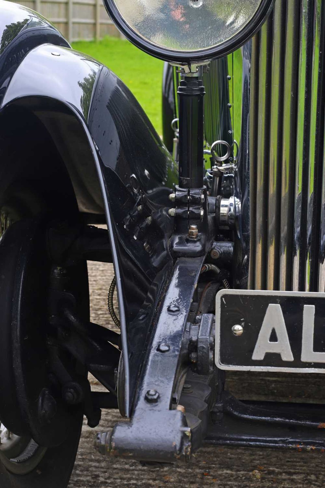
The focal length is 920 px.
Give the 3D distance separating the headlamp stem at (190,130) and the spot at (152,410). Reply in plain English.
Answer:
Looks like 0.45 meters.
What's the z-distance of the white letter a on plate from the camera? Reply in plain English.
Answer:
The camera is 1.34 meters from the white letter a on plate.
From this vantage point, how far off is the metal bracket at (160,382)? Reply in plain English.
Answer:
Approximately 1.26 meters.
